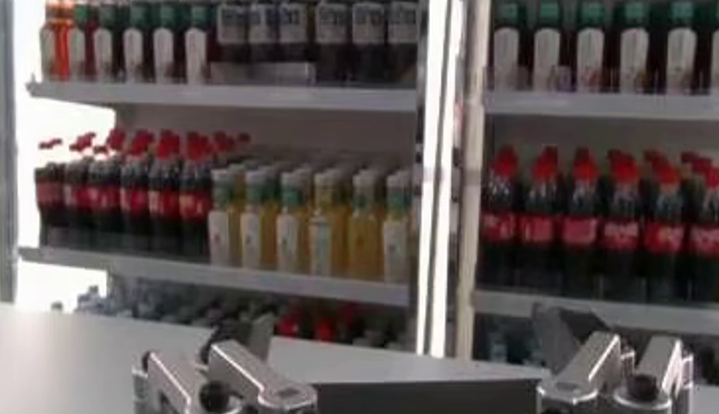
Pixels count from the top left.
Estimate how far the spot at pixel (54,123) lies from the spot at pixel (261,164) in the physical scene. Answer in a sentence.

Going straight from the spot at pixel (261,164) to the spot at pixel (54,123) covers 3.4 feet.

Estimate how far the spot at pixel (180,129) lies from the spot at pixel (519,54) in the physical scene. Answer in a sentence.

Going straight from the spot at pixel (519,54) to the spot at pixel (180,129) covers 3.0 feet.

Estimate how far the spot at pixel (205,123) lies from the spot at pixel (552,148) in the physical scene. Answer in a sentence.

Going straight from the spot at pixel (552,148) to the spot at pixel (205,123) covers 2.8 feet.

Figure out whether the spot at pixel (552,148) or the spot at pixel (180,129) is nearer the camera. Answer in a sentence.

Of the spot at pixel (180,129) and the spot at pixel (552,148), the one in front from the camera's view is the spot at pixel (552,148).

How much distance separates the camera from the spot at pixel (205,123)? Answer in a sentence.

The distance from the camera to the spot at pixel (205,123) is 5.5 feet.

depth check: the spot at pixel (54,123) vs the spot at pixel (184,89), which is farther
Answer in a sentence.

Between the spot at pixel (184,89) and the spot at pixel (54,123), the one that lies farther from the camera is the spot at pixel (54,123).

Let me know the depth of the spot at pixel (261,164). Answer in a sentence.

From the lens, the spot at pixel (261,164) is about 4.7 feet away.

